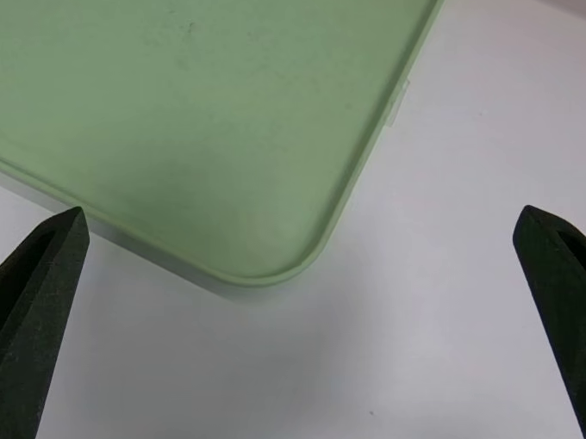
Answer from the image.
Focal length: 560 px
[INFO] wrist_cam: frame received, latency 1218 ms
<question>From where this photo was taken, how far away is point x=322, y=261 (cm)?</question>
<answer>24.7</answer>
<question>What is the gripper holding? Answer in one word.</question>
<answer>Nothing</answer>
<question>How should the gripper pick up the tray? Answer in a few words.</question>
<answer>Grip its raised rim, keeping it level</answer>
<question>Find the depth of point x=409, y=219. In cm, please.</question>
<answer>26.0</answer>
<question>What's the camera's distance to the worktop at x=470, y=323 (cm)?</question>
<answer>24.4</answer>
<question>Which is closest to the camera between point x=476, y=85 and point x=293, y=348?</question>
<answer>point x=293, y=348</answer>
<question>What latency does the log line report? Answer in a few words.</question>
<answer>1218 ms</answer>
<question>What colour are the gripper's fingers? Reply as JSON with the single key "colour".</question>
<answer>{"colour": "black"}</answer>
